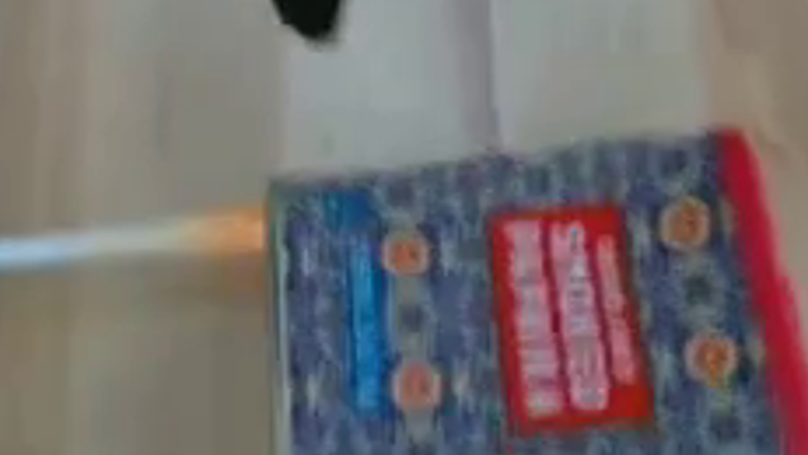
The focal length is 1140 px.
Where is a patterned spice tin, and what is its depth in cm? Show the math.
Position in the image: (536, 313)
Edge pixels: (280, 369), (797, 339)
Size in the image = √((797 - 280)² + (369 - 339)²) = 518 px
Physical size ≈ 7.8 cm
Depth = focal length × physical size / size in the image = 1140 × 7.8 / 518 = 17.2 cm
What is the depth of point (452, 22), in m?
0.25
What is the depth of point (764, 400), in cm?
16.6
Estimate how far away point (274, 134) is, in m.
0.25
